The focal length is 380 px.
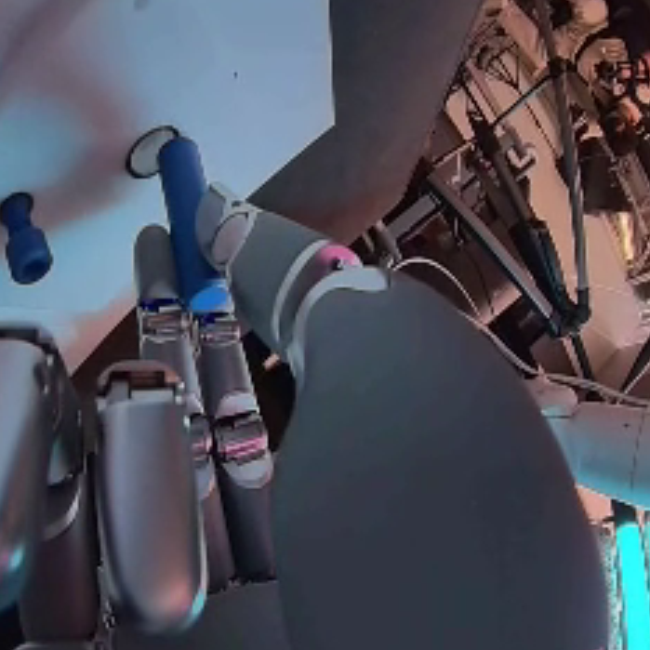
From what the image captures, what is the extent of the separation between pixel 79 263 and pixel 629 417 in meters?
0.515

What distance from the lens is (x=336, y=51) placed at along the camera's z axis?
0.552 feet

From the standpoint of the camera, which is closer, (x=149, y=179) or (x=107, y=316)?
(x=149, y=179)

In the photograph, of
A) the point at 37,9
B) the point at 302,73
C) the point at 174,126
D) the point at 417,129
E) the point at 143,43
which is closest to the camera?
the point at 37,9

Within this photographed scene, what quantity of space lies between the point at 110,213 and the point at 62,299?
0.164 ft

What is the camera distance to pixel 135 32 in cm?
8.3

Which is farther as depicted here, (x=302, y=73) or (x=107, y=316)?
(x=107, y=316)

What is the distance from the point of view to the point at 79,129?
91mm

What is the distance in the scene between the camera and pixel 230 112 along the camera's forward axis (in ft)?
0.480

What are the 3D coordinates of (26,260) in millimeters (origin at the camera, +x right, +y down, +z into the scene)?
(-83, -16, 85)

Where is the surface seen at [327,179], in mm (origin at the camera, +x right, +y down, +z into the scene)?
(3, -99, 315)

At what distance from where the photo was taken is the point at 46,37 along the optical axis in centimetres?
6.4

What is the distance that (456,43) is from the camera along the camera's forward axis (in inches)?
9.65

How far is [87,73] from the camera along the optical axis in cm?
8.0

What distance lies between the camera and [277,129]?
0.610 feet

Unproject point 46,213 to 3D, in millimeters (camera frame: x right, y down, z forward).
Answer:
(-92, -32, 103)

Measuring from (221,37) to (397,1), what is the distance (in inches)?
4.03

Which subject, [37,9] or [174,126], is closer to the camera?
[37,9]

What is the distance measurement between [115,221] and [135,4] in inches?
3.14

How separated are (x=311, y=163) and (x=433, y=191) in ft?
1.278

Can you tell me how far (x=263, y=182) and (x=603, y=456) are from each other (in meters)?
0.434

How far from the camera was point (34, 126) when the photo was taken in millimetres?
77

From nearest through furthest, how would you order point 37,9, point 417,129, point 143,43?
point 37,9 → point 143,43 → point 417,129
